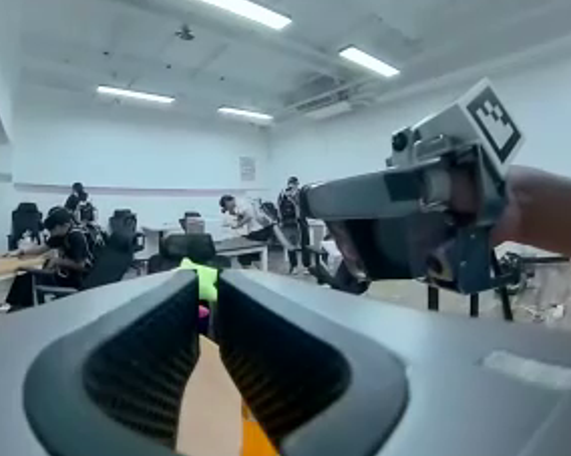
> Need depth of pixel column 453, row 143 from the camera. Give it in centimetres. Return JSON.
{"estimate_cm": 21}
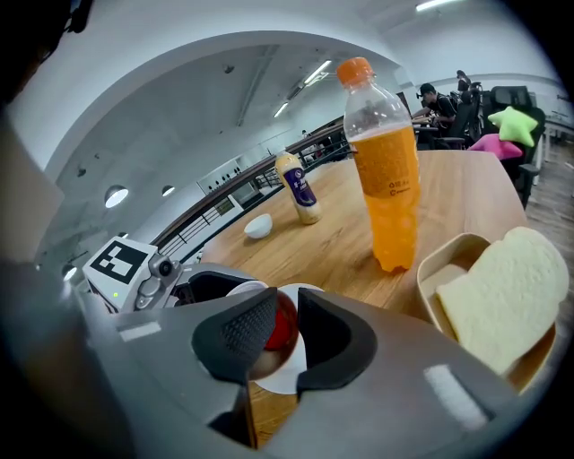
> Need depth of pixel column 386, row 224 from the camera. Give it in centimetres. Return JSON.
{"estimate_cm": 13}
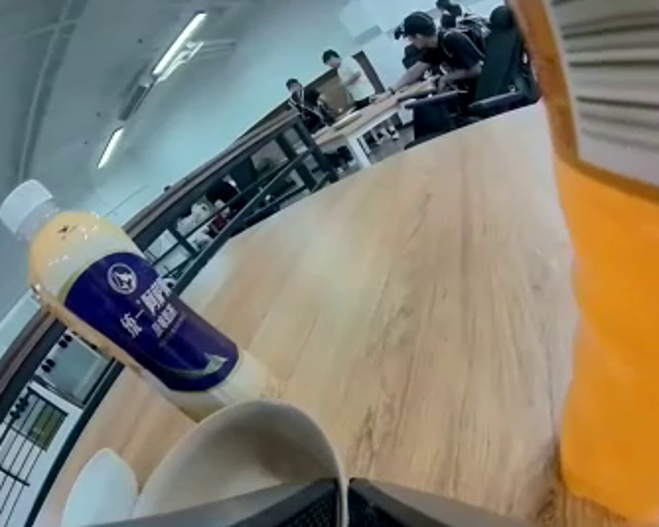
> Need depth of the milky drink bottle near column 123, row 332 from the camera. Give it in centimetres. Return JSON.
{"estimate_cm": 15}
